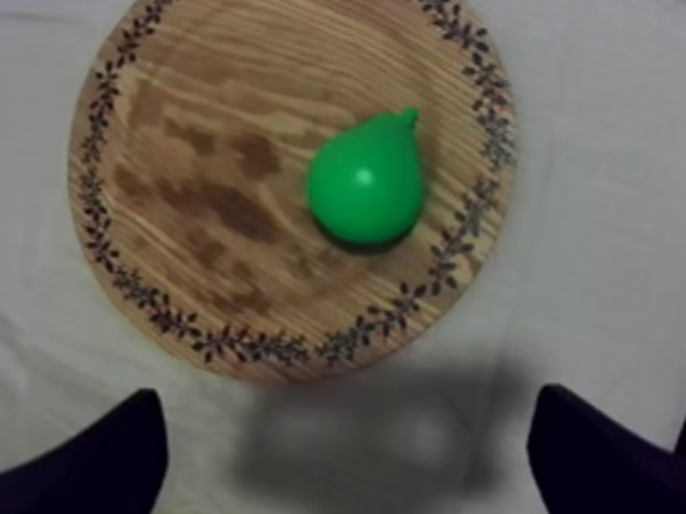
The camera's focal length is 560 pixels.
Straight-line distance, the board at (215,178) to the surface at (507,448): 27.7 cm.
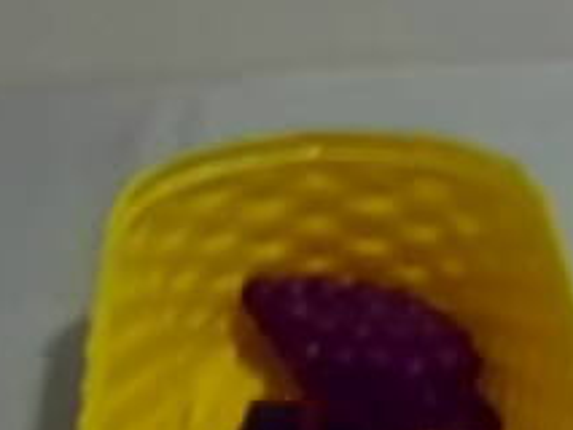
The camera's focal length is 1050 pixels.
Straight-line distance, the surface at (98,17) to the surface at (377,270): 30.3 cm.
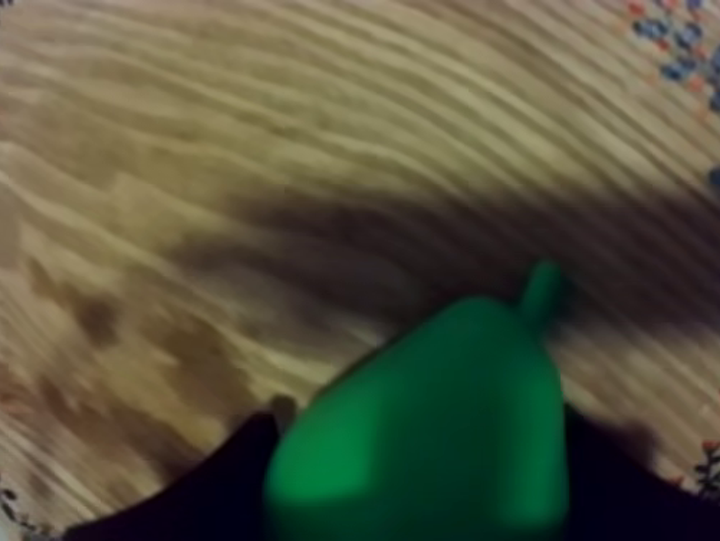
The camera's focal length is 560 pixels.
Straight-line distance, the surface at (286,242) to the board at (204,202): 2.7 cm.
